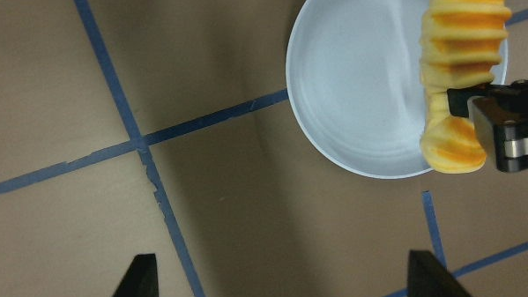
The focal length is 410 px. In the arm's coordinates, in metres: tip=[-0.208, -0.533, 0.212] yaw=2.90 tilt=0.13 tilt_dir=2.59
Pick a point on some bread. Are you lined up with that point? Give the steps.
Bread: pixel (464, 19)
Spot straight below the gripper: (234, 142)
Gap right in the picture ≈ 0.152 m
Gap up in the picture ≈ 0.099 m
Picture right, in the arm's axes = (cos(yaw), sin(yaw)) = (cos(2.90), sin(2.90)) = (-0.971, 0.239)
Picture up, in the arm's axes = (-sin(yaw), cos(yaw)) = (-0.239, -0.971)
Move = gap right · picture right + gap up · picture up = 0.152 · (-0.971, 0.239) + 0.099 · (-0.239, -0.971) = (-0.171, -0.060) m
Target = tip + move = (-0.208, -0.533) + (-0.171, -0.060) = (-0.379, -0.593) m
Distance to move = √((-0.171)² + (-0.060)²) = 0.181 m
Lined up (within 0.02 m)? 0.181 ≥ 0.02, so no
